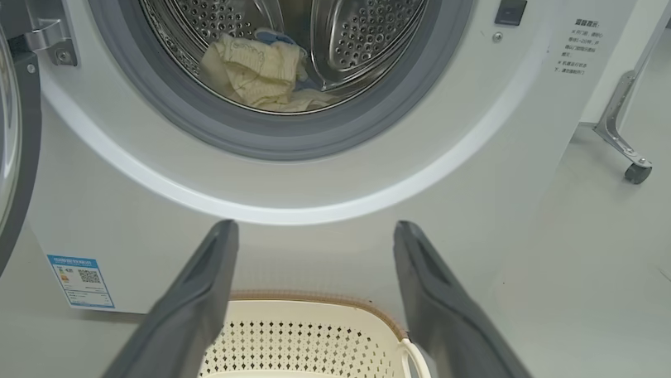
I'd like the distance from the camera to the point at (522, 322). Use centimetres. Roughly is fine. 67
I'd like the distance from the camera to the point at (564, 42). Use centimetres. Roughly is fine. 34
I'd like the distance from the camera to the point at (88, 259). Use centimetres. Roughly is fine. 50
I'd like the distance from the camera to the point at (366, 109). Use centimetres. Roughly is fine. 40
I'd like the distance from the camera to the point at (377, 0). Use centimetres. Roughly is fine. 57
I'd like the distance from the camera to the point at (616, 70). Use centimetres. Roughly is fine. 106
